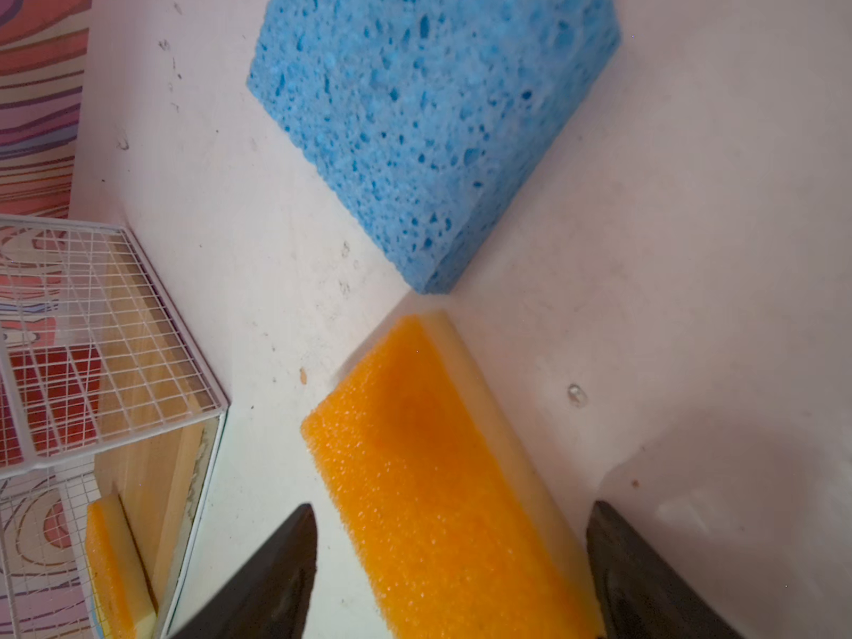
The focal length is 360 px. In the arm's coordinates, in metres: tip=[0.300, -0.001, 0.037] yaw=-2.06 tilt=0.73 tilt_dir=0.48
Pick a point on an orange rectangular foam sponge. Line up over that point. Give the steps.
Orange rectangular foam sponge: pixel (465, 542)
Spot straight below the gripper: (447, 518)
Offset right in the image ≈ 0.005 m
Offset up in the image ≈ -0.004 m
Image right, in the arm's axes = (cos(yaw), sin(yaw)) = (cos(-2.06), sin(-2.06)) = (-0.470, -0.883)
Image up, in the arm's axes = (-sin(yaw), cos(yaw)) = (0.883, -0.470)
Move = offset right · image right + offset up · image up = 0.005 · (-0.470, -0.883) + (-0.004) · (0.883, -0.470) = (-0.006, -0.003) m
Target = tip + move = (0.300, -0.001) + (-0.006, -0.003) = (0.294, -0.004) m
Length of the move = √((-0.006)² + (-0.003)²) = 0.007 m
Lined up already (within 0.02 m)? 0.007 < 0.02, so yes
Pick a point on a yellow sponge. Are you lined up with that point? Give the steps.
Yellow sponge: pixel (117, 580)
Spot straight below the gripper: (447, 518)
Offset right in the image ≈ -0.336 m
Offset up in the image ≈ -0.170 m
Image right, in the arm's axes = (cos(yaw), sin(yaw)) = (cos(-2.06), sin(-2.06)) = (-0.470, -0.883)
Image up, in the arm's axes = (-sin(yaw), cos(yaw)) = (0.883, -0.470)
Move = offset right · image right + offset up · image up = -0.336 · (-0.470, -0.883) + (-0.170) · (0.883, -0.470) = (0.008, 0.377) m
Target = tip + move = (0.300, -0.001) + (0.008, 0.377) = (0.308, 0.376) m
Length of the move = √(0.008² + 0.377²) = 0.377 m
Lined up (within 0.02 m)? 0.377 ≥ 0.02, so no
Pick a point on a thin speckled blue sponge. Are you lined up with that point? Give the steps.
Thin speckled blue sponge: pixel (426, 96)
Spot straight below the gripper: (447, 518)
Offset right in the image ≈ -0.010 m
Offset up in the image ≈ 0.106 m
Image right, in the arm's axes = (cos(yaw), sin(yaw)) = (cos(-2.06), sin(-2.06)) = (-0.470, -0.883)
Image up, in the arm's axes = (-sin(yaw), cos(yaw)) = (0.883, -0.470)
Move = offset right · image right + offset up · image up = -0.010 · (-0.470, -0.883) + 0.106 · (0.883, -0.470) = (0.098, -0.041) m
Target = tip + move = (0.300, -0.001) + (0.098, -0.041) = (0.398, -0.042) m
Length of the move = √(0.098² + (-0.041)²) = 0.106 m
Lined up (within 0.02 m)? 0.106 ≥ 0.02, so no
